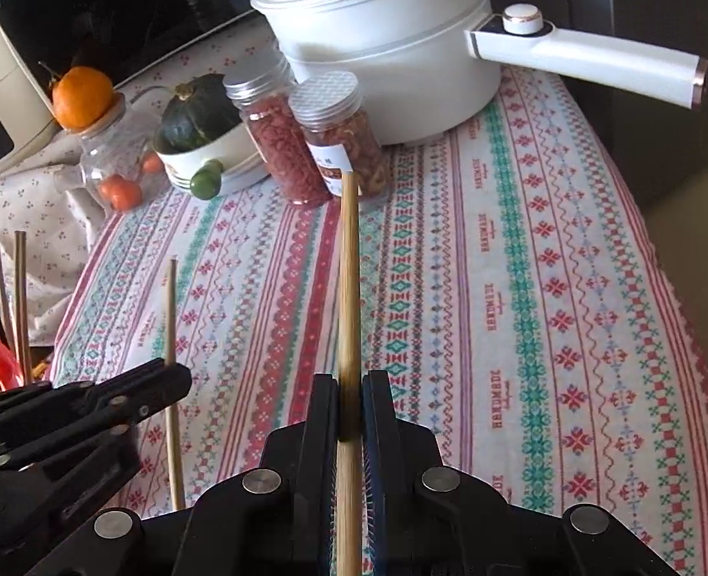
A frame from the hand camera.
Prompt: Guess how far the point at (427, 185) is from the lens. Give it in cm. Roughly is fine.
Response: Approx. 43 cm

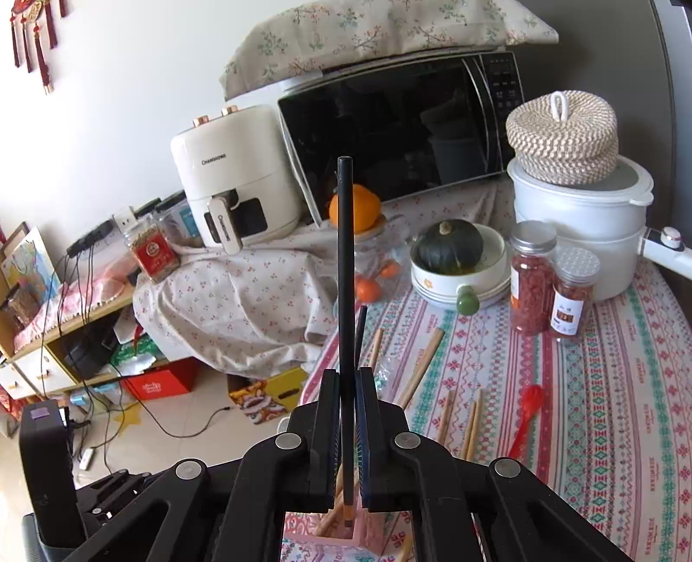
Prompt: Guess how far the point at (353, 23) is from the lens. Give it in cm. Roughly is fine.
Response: Approx. 37 cm

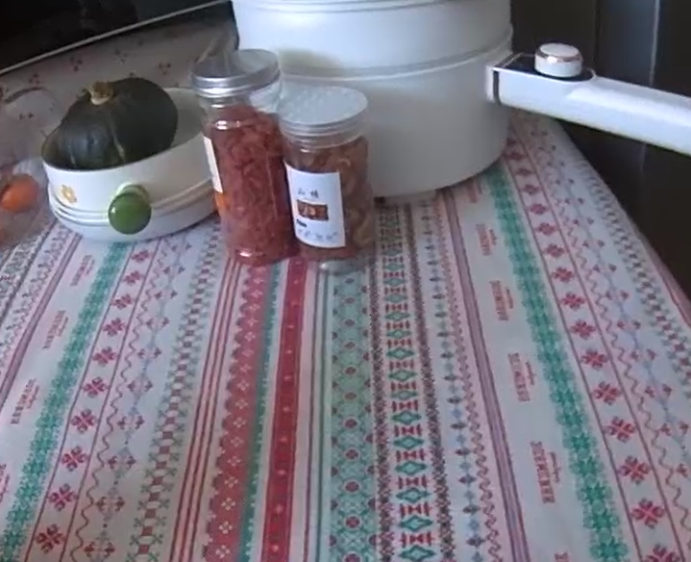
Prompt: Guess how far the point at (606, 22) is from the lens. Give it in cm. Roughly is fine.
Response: Approx. 61 cm

